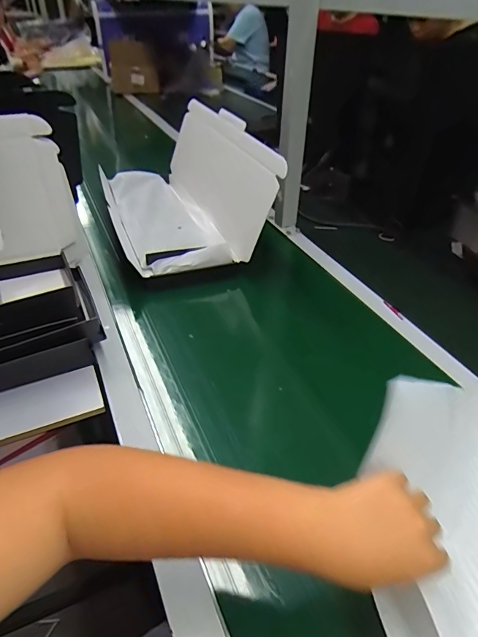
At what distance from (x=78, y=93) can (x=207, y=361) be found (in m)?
1.585

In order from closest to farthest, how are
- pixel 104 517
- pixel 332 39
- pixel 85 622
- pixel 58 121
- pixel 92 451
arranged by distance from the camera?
pixel 104 517, pixel 92 451, pixel 58 121, pixel 332 39, pixel 85 622

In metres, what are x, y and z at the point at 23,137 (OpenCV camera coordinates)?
(-0.286, -0.239, 0.568)

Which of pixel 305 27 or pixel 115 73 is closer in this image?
pixel 305 27

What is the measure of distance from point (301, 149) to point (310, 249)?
0.196 metres

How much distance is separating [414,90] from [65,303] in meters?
0.776

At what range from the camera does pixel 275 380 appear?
1105 mm

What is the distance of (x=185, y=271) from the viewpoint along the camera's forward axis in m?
0.745

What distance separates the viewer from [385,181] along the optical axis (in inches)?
38.49

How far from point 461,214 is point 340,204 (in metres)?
0.263

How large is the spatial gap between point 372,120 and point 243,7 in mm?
2037

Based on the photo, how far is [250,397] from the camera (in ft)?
3.709

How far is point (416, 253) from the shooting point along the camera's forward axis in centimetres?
87.9

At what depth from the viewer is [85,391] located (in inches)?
23.18

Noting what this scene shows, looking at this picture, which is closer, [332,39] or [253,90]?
[332,39]

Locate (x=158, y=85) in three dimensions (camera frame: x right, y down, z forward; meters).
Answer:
(-0.364, -1.049, 1.935)

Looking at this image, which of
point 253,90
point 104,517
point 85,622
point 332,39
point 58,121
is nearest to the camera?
point 104,517

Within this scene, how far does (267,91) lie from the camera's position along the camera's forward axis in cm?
204.3

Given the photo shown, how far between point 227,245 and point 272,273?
206 mm

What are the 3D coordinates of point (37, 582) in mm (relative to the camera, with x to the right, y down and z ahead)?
(-129, 169, 274)

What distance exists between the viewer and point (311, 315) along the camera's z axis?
1.031 m

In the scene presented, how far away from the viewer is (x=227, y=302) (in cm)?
83.0

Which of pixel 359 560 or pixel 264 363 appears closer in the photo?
pixel 359 560
